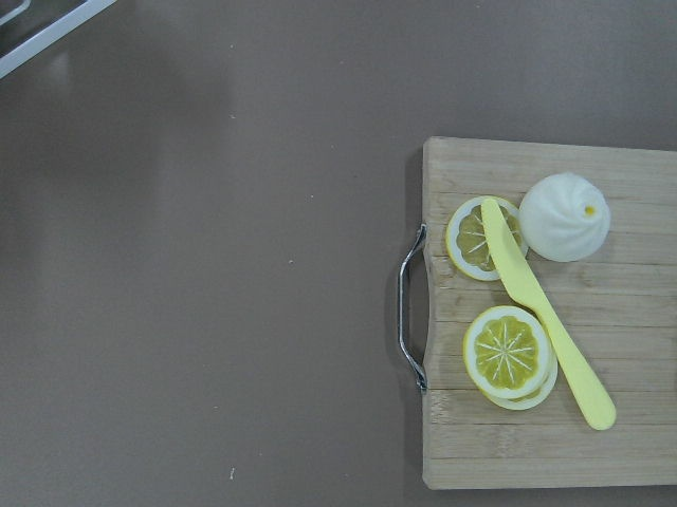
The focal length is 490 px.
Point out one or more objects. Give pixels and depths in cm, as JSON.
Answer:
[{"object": "white bun", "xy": [565, 216], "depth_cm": 31.2}, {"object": "yellow spoon", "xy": [544, 311], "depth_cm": 32.9}]

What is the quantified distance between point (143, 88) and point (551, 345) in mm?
331

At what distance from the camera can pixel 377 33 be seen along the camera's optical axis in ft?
1.201

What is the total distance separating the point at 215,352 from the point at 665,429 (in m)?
0.316

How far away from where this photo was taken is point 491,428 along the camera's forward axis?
329mm

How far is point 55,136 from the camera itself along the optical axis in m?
0.334

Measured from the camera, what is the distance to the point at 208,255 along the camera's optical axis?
1.104ft

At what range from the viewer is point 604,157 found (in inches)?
14.11

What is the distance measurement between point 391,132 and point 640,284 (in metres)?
0.209

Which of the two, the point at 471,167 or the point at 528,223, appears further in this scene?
the point at 471,167

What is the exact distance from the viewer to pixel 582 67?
0.380 metres

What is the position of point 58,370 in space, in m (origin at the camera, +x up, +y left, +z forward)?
(-0.074, 0.182, 0.319)

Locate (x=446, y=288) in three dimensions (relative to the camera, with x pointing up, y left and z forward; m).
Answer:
(-0.022, -0.073, 0.334)

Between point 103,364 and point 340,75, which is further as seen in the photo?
point 340,75

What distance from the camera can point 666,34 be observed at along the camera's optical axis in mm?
391

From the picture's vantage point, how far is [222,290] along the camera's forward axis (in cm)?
33.5

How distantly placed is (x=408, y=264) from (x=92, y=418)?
234 millimetres

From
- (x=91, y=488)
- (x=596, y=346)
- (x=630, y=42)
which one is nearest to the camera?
(x=91, y=488)
